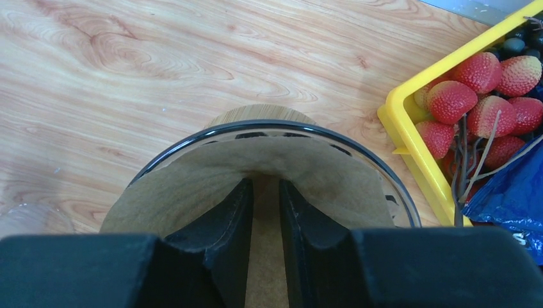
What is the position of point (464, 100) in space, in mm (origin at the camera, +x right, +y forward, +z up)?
(176, 245, 47)

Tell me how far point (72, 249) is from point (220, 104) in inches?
10.65

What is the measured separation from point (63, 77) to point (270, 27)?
0.729ft

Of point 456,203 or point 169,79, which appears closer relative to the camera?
point 456,203

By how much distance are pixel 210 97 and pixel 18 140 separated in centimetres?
19.8

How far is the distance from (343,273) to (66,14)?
0.359m

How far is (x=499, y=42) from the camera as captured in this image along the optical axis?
11.59 inches

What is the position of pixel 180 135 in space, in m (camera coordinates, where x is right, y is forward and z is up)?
(-0.094, 0.291, 0.018)

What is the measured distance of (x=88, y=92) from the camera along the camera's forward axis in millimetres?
282

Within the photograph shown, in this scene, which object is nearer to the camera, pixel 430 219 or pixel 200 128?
pixel 200 128

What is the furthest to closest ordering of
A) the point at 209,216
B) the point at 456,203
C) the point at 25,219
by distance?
the point at 25,219, the point at 456,203, the point at 209,216

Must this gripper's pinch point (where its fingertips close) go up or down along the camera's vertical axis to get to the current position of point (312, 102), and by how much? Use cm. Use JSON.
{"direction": "up", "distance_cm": 7.3}

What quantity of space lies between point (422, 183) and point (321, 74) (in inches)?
6.42

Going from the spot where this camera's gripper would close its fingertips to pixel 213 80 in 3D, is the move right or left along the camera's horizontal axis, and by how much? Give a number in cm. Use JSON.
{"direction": "left", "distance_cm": 5.3}

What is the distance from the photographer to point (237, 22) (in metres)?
0.295

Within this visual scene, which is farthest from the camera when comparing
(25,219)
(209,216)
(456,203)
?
(25,219)

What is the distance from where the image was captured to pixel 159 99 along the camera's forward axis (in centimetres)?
28.9

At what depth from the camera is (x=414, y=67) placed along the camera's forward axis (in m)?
0.315

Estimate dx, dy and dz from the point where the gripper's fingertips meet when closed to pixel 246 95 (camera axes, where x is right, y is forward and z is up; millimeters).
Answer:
(-18, 148, 80)

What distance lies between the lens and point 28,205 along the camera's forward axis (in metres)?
0.279

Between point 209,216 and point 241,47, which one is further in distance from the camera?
point 241,47

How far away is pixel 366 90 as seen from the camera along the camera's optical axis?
0.310 meters

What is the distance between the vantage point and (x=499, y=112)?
0.237 m

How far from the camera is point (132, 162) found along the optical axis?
11.32 inches

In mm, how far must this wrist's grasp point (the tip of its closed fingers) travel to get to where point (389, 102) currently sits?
170

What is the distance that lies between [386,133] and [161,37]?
0.268 m

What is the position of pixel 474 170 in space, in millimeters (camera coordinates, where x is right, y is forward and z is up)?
(193, 254, -17)
